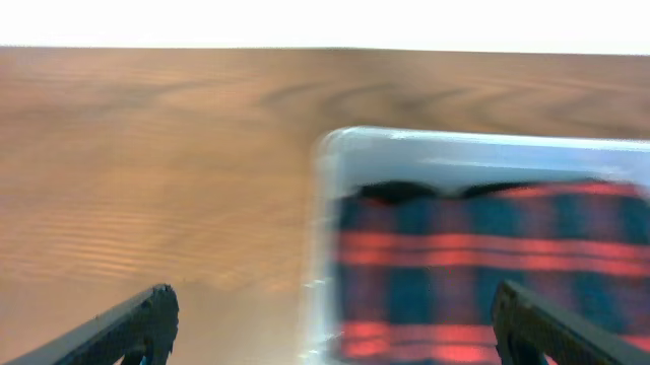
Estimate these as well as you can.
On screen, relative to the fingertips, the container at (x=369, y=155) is higher.
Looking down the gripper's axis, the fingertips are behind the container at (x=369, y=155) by 0.235 metres.
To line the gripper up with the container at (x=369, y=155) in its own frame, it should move 0.042 metres right and 0.047 metres down.
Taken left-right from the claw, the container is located 0.042 metres right.
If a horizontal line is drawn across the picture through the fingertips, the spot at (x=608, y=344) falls below it.
